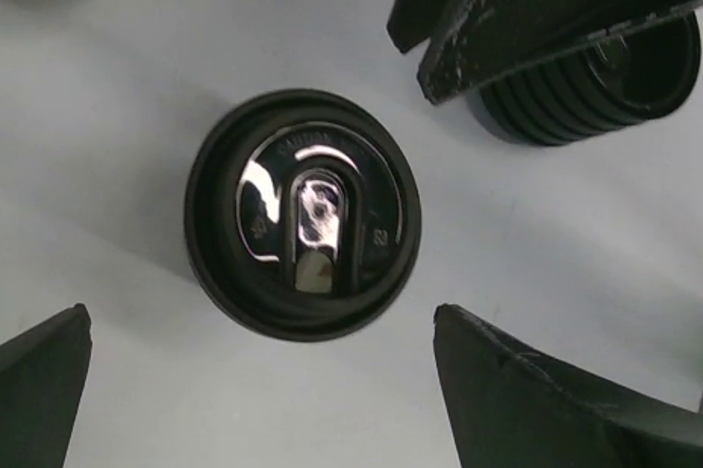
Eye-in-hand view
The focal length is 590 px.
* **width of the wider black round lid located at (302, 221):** 8 cm
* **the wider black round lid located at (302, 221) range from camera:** 20 cm
